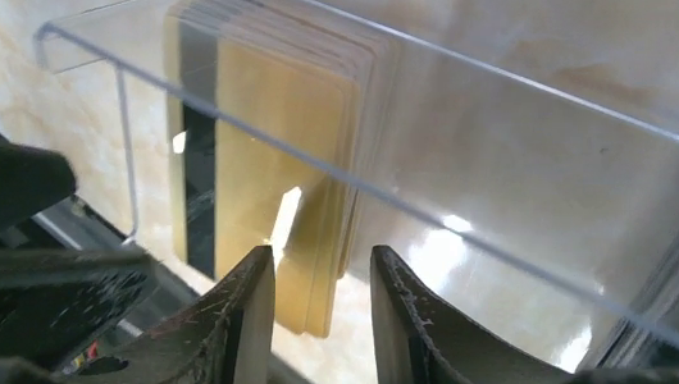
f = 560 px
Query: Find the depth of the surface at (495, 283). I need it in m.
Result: 0.165 m
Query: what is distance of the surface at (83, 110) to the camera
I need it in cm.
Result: 24.0 cm
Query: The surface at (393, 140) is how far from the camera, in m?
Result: 0.159 m
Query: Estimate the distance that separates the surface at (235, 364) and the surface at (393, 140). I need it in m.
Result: 0.093 m
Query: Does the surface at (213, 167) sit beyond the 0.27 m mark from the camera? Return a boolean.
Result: false
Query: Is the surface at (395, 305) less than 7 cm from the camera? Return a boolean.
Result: false
